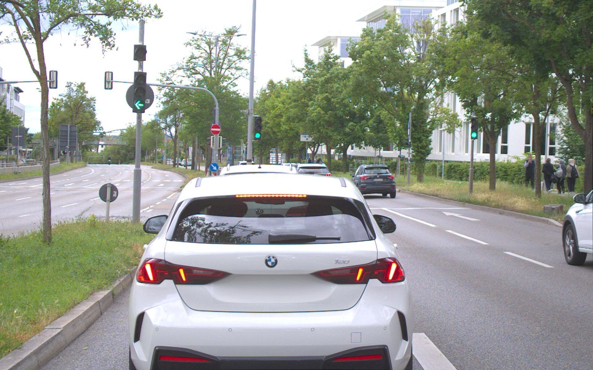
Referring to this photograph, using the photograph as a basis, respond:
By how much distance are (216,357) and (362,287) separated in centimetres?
95

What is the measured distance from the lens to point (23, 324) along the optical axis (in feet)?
29.5

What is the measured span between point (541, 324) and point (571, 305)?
65.7 inches

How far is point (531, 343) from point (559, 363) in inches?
38.4

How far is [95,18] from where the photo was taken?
49.7 feet

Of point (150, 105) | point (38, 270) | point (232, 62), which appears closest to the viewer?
point (38, 270)

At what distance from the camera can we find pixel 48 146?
15.4m

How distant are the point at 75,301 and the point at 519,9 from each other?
2627 cm

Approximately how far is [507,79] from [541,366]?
105ft

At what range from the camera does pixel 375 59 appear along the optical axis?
205 feet

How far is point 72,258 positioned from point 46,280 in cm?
248

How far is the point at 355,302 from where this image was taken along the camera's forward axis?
6.22 metres

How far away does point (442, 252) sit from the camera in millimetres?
19232

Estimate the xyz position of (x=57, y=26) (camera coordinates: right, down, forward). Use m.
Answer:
(-3.45, -2.24, 15.44)

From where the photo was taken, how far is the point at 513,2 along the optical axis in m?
31.3

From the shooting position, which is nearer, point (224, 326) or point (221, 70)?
point (224, 326)

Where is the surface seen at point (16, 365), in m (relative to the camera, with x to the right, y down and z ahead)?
(-1.95, 1.29, 7.42)

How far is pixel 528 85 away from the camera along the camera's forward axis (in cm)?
3747

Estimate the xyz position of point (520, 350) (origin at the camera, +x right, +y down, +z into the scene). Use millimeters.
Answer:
(1928, 1431, 9009)

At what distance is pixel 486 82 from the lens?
37.4 m

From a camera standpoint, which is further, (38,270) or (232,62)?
(232,62)

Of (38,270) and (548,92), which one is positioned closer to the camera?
(38,270)

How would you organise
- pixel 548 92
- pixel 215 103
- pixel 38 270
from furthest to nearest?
pixel 215 103
pixel 548 92
pixel 38 270
